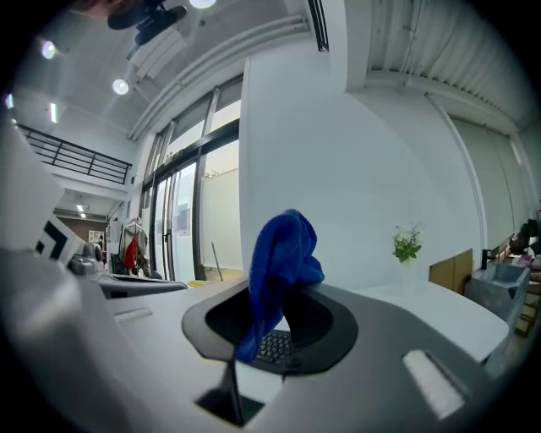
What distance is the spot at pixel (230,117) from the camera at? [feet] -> That's 5.7 ft.
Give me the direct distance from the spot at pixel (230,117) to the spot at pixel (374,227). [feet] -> Close to 7.7 ft.
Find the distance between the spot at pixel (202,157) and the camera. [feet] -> 5.9 ft.
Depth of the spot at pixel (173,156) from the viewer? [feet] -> Around 6.7 ft.
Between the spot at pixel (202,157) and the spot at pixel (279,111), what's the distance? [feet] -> The distance is about 4.6 ft.
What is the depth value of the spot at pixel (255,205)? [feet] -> Approximately 3.3 ft.
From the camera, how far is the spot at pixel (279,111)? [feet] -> The depth is 3.5 ft.
